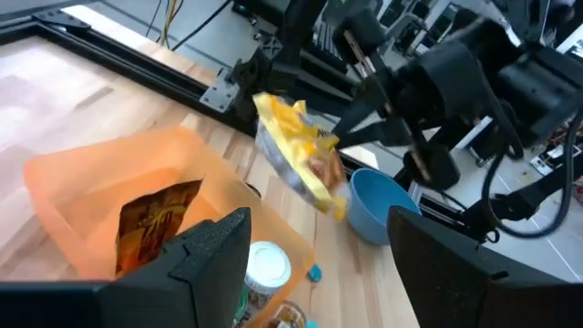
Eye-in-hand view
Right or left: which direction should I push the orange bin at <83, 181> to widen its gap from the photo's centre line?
left
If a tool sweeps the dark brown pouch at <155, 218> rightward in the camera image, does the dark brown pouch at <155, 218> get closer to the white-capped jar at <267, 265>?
yes
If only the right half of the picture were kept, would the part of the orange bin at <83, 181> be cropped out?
yes
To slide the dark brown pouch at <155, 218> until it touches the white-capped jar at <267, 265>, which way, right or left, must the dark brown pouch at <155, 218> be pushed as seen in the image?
right
